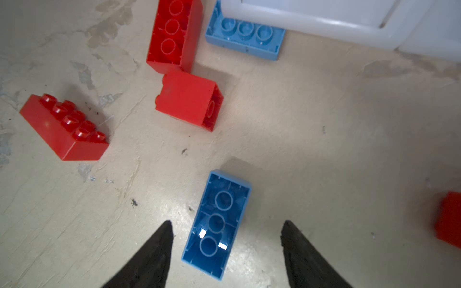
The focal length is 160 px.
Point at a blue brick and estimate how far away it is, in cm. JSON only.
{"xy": [226, 194], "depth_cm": 12.2}
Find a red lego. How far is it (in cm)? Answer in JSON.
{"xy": [69, 134], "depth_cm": 13.0}
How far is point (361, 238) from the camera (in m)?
0.120
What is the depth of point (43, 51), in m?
0.182
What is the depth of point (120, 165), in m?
0.156
